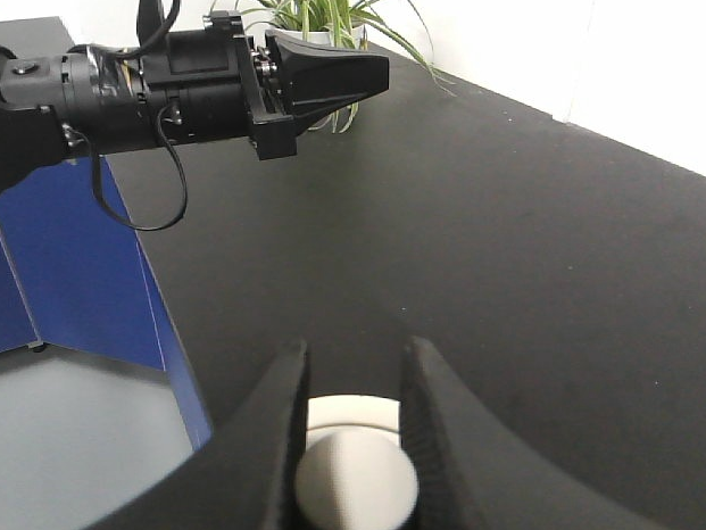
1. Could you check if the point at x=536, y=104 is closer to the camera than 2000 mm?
Yes.
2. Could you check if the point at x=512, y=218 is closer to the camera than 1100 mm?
Yes.
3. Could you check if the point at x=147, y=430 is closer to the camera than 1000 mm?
No.
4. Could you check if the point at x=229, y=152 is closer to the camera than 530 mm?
No.
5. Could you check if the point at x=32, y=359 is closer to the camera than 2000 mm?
Yes.
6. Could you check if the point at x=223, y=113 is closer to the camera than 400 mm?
Yes.
